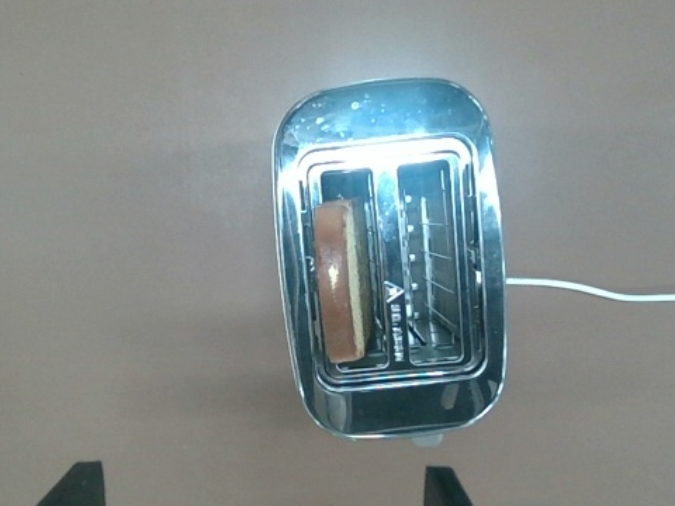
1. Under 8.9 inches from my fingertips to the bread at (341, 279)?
yes
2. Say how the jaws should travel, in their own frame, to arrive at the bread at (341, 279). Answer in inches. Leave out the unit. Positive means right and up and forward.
(1.3, 1.6, 6.6)
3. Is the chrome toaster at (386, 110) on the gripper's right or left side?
right
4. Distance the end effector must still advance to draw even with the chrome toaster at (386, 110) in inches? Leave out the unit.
8.5
